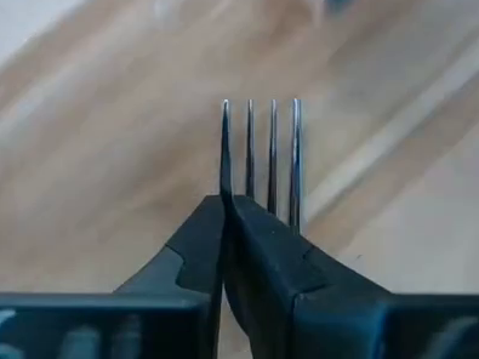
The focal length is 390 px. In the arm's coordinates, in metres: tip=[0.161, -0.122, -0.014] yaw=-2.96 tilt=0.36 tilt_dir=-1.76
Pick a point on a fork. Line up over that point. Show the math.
Fork: pixel (273, 167)
Spot straight below the gripper: (230, 215)
Offset right in the picture ≈ 0.012 m
Offset up in the picture ≈ 0.013 m
Picture right, in the arm's axes = (cos(yaw), sin(yaw)) = (cos(-2.96), sin(-2.96)) = (-0.984, -0.181)
Picture up, in the arm's axes = (-sin(yaw), cos(yaw)) = (0.181, -0.984)
Move = offset right × picture right + offset up × picture up = 0.012 × (-0.984, -0.181) + 0.013 × (0.181, -0.984) = (-0.009, -0.015) m
Goal = tip + move = (0.161, -0.122) + (-0.009, -0.015) = (0.152, -0.137) m
Distance to move = √((-0.009)² + (-0.015)²) = 0.017 m
Lined up to begin with (within 0.02 m)? 0.017 < 0.02, so yes
